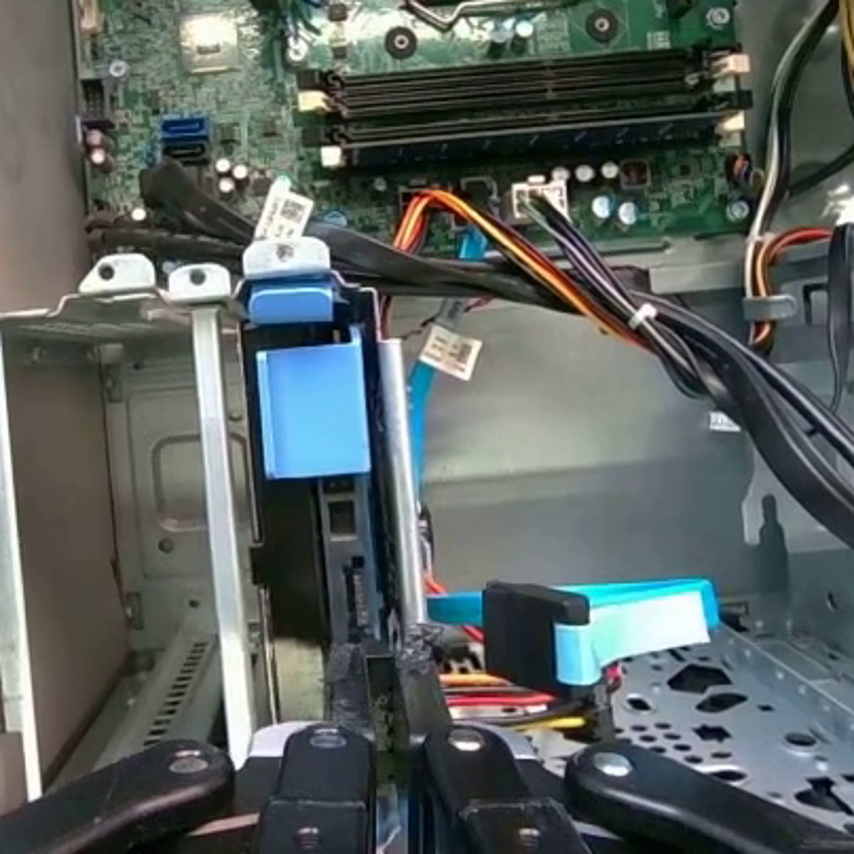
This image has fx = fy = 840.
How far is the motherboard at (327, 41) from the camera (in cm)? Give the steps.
Physical size ≈ 24.3 cm
Opposite edges: (79, 41), (736, 41)
Size in the image = 736 − 79 = 657 px
Depth = focal length × physical size ÷ size in the image = 840 × 24.3 ÷ 657 = 31.1 cm
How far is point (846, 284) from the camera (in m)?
0.246
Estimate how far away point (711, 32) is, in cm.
30.8
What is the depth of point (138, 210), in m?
0.304
